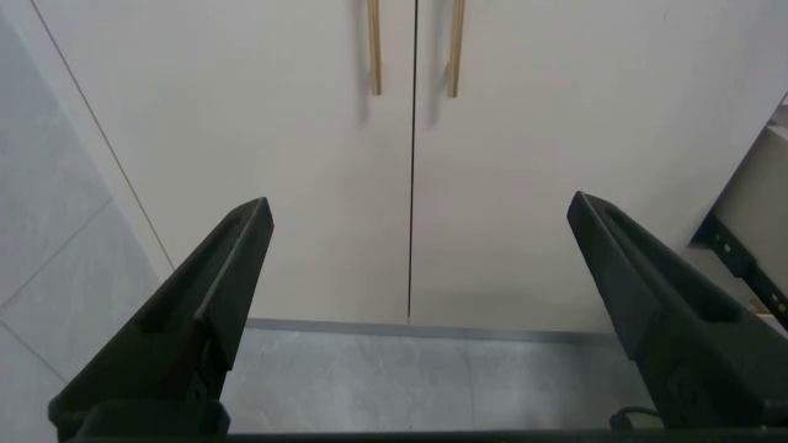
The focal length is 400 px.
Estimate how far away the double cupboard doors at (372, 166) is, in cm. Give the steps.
Physical size ~ 80.2 cm
Edges: (121, 166), (735, 166)
Size in the image = 735 - 121 = 614 px
Depth = focal length * physical size / size in the image = 400 * 80.2 / 614 = 52.2 cm
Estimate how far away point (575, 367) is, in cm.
78.2
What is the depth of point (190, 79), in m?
0.449
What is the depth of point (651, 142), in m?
0.478
